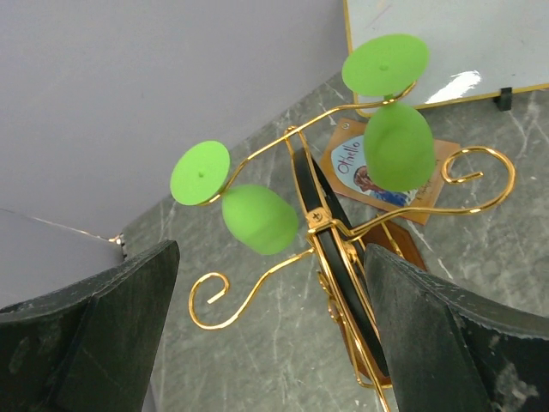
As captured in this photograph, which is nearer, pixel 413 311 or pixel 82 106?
pixel 413 311

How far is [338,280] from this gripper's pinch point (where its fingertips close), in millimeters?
85

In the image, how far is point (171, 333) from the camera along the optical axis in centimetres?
59.6

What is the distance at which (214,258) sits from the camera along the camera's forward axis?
0.613 metres

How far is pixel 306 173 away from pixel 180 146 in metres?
0.424

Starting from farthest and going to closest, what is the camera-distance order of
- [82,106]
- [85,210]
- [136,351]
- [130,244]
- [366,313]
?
[130,244] → [85,210] → [82,106] → [366,313] → [136,351]

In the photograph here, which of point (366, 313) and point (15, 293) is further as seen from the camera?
point (15, 293)

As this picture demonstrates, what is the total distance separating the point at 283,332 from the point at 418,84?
0.431 meters

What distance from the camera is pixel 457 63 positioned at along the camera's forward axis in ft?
1.586

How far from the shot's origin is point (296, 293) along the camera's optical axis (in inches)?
20.70

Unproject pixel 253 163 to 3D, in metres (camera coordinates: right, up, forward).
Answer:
(-0.039, 0.086, 0.650)

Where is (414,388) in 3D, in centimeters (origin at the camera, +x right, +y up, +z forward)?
(4.1, -5.2, 9.6)

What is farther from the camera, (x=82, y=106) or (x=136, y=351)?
(x=82, y=106)

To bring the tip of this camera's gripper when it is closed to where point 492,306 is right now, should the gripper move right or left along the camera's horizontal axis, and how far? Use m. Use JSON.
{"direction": "right", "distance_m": 0.053}

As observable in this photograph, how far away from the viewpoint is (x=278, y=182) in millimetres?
611

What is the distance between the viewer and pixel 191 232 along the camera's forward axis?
2.155 feet

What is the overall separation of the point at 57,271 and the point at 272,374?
0.411 metres

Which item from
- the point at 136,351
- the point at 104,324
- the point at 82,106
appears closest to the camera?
the point at 104,324

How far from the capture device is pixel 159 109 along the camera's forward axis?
55.2 cm

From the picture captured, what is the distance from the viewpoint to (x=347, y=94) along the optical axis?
2.011 ft

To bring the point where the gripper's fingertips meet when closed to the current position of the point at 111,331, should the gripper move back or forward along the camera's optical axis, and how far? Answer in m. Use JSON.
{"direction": "back", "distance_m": 0.059}

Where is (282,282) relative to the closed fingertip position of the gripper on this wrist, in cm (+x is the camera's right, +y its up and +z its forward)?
(1.3, -10.1, 39.2)

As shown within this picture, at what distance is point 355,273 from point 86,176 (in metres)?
0.550

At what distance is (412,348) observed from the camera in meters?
0.098

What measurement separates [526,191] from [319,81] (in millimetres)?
389

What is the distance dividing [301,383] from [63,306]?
1.534 feet

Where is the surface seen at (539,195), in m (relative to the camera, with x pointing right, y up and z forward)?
(0.346, 0.017, 0.432)
